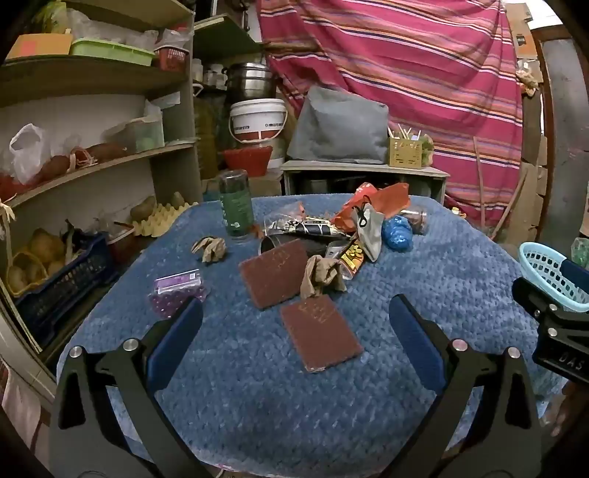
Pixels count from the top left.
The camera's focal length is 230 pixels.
Question: please estimate depth for the striped cloth @ <423, 74>
(Unit: inches) Number only.
Answer: 37.7

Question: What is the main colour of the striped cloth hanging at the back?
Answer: The striped cloth is mainly pink.

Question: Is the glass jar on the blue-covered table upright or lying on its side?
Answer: The glass jar is standing upright.

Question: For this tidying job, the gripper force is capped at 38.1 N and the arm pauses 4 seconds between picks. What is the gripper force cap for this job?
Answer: 38.1 N

Question: Could you estimate how far the blue crumpled bag @ <397, 232> is from the camera? (Unit: inches) Number only.
Answer: 13.9

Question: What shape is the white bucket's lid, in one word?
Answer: Round

Question: is the spot @ <236, 204> more distant from the lens than the blue-covered table @ <258, 386>
Yes or no?
Answer: yes

